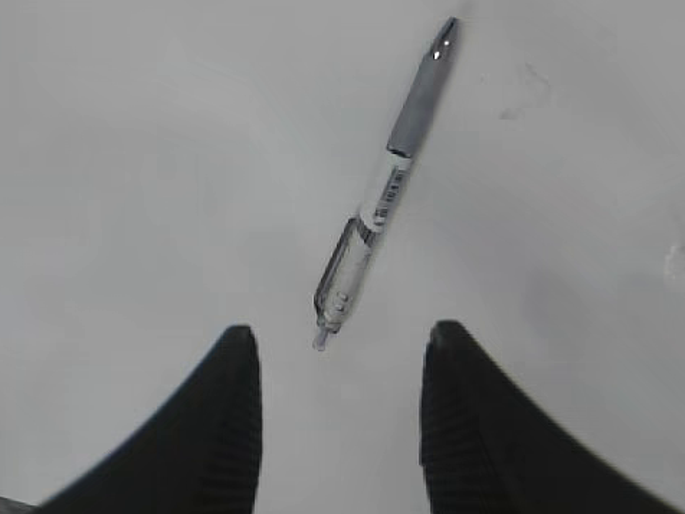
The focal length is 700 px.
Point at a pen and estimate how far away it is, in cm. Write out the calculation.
Pixel: (380, 199)
Endpoints: (314, 347), (455, 17)
Apparent span = sqrt((455 - 314)^2 + (347 - 17)^2) = 359 px
Actual span: about 15.7 cm
Depth = focal length * actual span / apparent span = 700 * 15.7 / 359 = 30.6 cm
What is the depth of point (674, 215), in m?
0.27
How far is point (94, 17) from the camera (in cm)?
31.4
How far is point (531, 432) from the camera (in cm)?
8.3
